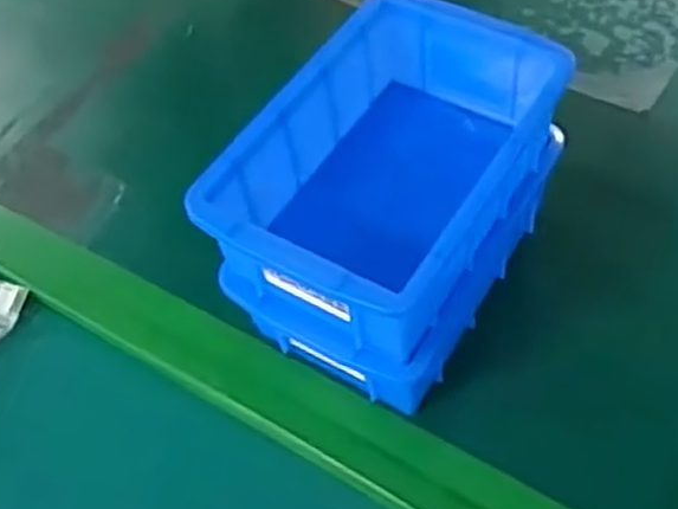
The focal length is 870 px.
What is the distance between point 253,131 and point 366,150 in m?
0.07

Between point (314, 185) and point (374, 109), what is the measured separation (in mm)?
50

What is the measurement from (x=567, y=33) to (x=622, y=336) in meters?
0.18

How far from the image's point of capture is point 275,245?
12.14 inches

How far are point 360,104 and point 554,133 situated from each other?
88mm

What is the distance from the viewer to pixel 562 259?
16.44 inches

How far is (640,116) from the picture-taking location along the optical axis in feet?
1.48

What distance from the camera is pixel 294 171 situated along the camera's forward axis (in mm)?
369

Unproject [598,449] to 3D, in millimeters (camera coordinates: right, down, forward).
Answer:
(114, 83, 380)

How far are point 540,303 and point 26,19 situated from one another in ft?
1.16

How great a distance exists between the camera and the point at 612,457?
1.245ft

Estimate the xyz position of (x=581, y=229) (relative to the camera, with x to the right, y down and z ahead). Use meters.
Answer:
(0.121, -0.014, 0.426)

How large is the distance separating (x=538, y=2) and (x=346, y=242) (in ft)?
0.82

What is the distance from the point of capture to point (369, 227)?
349mm

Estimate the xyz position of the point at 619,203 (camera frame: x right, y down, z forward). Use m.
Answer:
(0.144, -0.027, 0.436)

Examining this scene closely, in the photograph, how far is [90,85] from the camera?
0.50 metres

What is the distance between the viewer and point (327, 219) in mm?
364

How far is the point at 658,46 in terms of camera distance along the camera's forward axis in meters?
0.48
